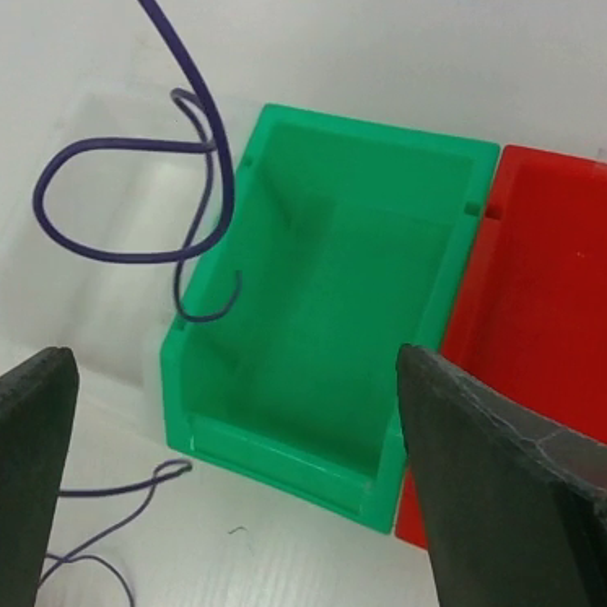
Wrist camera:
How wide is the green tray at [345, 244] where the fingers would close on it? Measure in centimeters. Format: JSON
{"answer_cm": 11.7}
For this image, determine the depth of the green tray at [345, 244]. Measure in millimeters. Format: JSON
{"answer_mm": 402}
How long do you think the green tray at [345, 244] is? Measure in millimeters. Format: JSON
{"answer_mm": 180}
